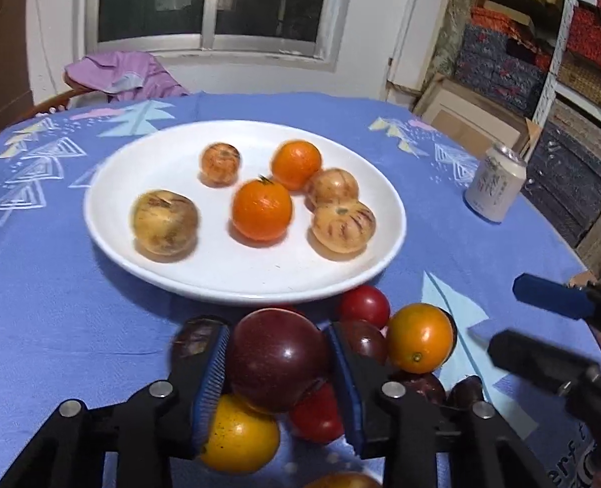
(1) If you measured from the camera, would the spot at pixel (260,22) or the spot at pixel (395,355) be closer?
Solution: The spot at pixel (395,355)
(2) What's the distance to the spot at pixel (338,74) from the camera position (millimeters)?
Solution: Approx. 1301mm
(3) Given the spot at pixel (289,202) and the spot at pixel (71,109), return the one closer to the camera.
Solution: The spot at pixel (289,202)
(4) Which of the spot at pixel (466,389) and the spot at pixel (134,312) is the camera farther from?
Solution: The spot at pixel (134,312)
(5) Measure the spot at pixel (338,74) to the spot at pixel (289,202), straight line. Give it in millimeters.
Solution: Approx. 1353mm
